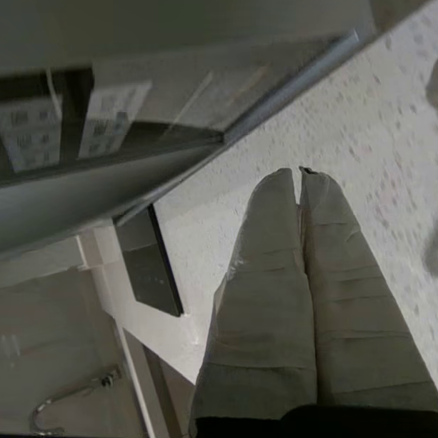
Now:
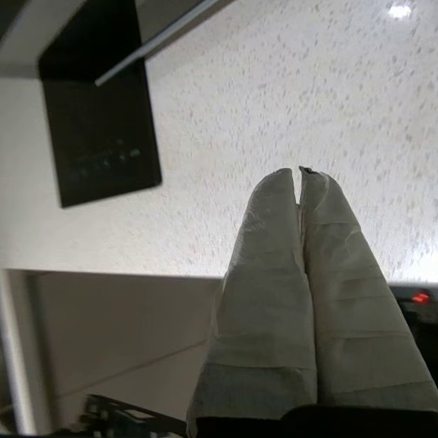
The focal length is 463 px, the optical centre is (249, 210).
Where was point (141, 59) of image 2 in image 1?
[147, 206]
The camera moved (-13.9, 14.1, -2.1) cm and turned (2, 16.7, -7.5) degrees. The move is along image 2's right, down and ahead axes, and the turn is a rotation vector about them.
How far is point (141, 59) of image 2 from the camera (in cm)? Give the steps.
Same point in image 1: (147, 206)
Lens distortion: small
Without the rotation = (147, 206) rotated by (-2, -16.7, 7.5) degrees = (-8, 198)
Parallax in x = -8 - 141 = -149 px
Pixels from centre = -8 - 249 = -257 px
Depth = (focal length · move right - pixels from centre · move ahead) / parallax = (463 · (-13.9) - (-257) · (-2.1)) / (-149) = (-6435.7 - 539.7) / (-149) = -6975.4 / (-149) = 46.8 cm
